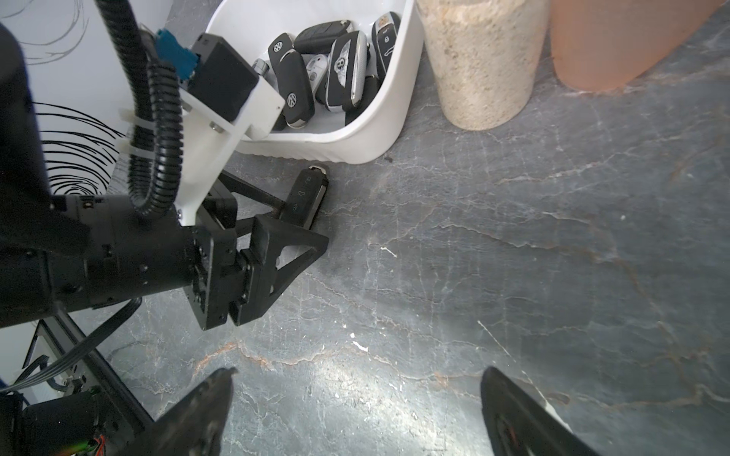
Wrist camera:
The overall length of the badge-up car key near <348, 54> works out to 7.0cm.
Weighing the white storage box near <249, 22> against the badge-up car key near <348, 54> for camera distance, the nearer is the badge-up car key.
Taking depth into account, the black car key near <315, 40> and the white storage box near <249, 22> are 9.7cm apart.
